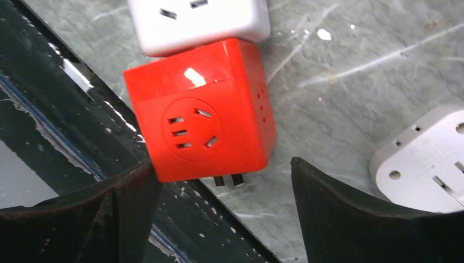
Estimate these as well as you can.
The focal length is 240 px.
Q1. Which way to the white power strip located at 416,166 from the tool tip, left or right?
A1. Confirmed: right.

